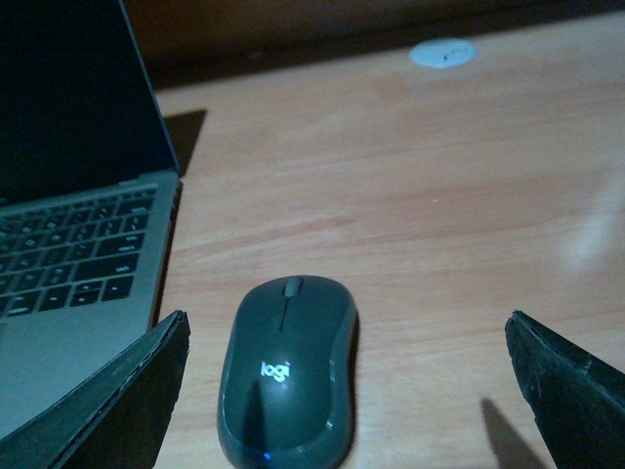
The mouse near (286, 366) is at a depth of 165 mm.
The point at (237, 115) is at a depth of 420 mm.
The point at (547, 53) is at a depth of 418 mm.
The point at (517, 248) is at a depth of 238 mm.
